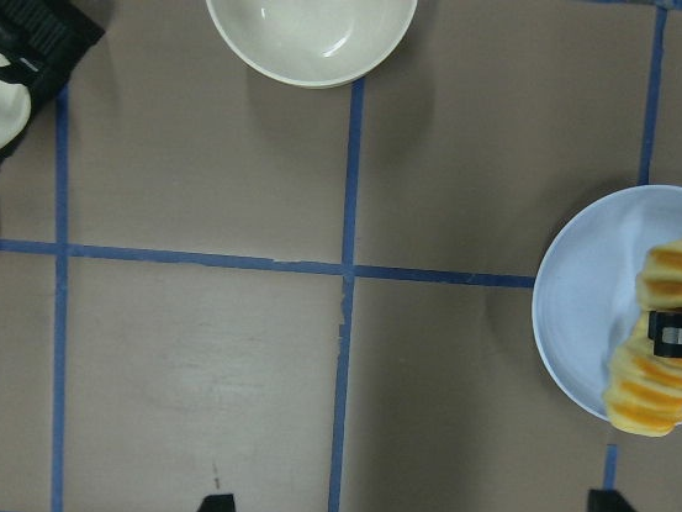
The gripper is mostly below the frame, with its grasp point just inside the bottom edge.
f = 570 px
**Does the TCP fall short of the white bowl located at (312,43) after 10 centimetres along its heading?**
Yes.

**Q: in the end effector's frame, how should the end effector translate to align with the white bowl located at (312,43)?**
5.5 centimetres to the left, then 22.4 centimetres up.

